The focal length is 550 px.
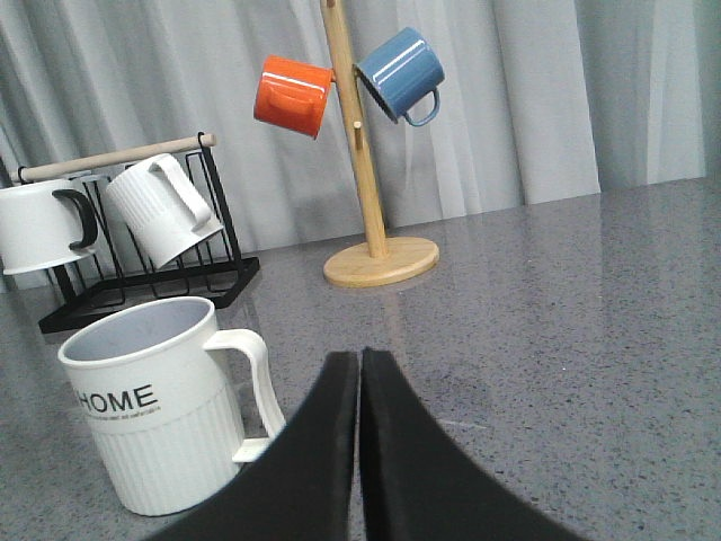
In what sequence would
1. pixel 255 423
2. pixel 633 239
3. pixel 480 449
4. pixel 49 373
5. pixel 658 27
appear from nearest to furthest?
1. pixel 480 449
2. pixel 255 423
3. pixel 49 373
4. pixel 633 239
5. pixel 658 27

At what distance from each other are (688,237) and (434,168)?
0.302m

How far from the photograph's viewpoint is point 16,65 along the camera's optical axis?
0.737 meters

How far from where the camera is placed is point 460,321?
0.457 m

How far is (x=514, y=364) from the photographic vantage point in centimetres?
37.9

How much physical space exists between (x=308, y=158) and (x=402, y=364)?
1.340 feet

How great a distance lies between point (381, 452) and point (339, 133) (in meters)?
0.672

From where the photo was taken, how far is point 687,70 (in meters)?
0.646

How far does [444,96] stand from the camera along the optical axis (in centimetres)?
68.2

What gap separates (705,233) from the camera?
20.71 inches

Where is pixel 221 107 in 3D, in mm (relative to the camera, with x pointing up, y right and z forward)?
(196, -178, 730)

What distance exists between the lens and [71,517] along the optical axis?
313 mm

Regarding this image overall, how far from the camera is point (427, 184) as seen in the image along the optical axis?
72.9cm

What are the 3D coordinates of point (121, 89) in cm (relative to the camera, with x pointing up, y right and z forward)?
(21.9, -30.8, 73.1)

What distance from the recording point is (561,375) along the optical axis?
0.353 metres

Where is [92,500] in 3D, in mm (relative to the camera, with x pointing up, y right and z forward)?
(-141, -153, 325)

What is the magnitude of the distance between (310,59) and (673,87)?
1.413 feet

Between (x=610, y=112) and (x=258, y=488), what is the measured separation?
725 millimetres

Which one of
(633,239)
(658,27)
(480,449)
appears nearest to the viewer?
(480,449)

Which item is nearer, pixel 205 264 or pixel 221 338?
pixel 221 338

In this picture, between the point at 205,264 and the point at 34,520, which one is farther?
the point at 205,264

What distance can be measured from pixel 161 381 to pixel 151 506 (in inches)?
2.95
